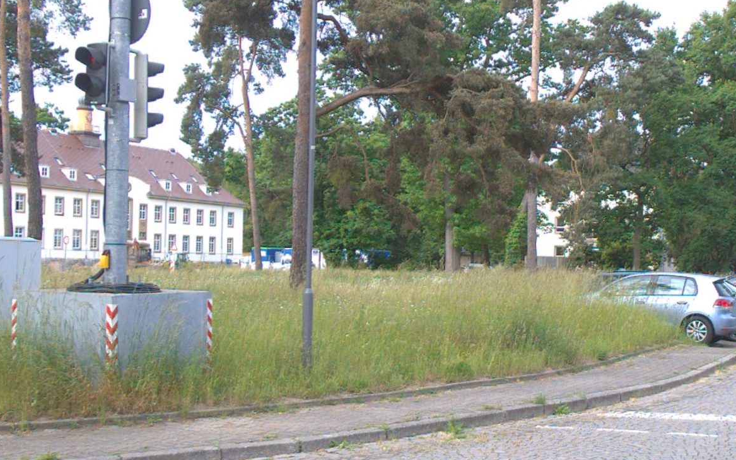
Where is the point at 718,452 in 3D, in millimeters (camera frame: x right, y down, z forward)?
(3023, 1837, 8583)

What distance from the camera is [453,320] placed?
43.9 feet

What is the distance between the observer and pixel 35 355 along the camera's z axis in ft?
30.9

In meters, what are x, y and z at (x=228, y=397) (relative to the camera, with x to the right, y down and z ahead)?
(-1.38, 1.58, 10.20)

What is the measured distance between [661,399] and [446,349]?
2.81 meters

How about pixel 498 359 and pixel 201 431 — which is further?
pixel 498 359

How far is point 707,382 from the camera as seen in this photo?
47.8 feet

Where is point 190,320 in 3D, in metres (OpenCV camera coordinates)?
(-1.70, 0.84, 9.96)

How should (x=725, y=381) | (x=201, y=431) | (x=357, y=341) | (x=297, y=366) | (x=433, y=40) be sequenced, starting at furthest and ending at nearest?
(x=433, y=40) → (x=725, y=381) → (x=357, y=341) → (x=297, y=366) → (x=201, y=431)

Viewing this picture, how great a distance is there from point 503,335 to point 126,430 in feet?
20.1

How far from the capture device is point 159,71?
11034 mm

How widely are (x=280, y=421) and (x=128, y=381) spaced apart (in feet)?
4.82

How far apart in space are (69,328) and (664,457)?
5.49 m

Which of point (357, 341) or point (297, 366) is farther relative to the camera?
point (357, 341)

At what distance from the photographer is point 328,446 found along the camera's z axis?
8983 mm

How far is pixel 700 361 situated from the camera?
53.8 feet

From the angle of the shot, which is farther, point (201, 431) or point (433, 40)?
point (433, 40)

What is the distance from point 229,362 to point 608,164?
6441 cm

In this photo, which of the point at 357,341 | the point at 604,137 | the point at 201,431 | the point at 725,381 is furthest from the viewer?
the point at 604,137

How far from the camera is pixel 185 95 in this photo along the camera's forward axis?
242 ft

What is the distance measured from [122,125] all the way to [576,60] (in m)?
61.7

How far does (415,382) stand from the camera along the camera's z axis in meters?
11.9

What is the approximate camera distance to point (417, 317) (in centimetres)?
1315
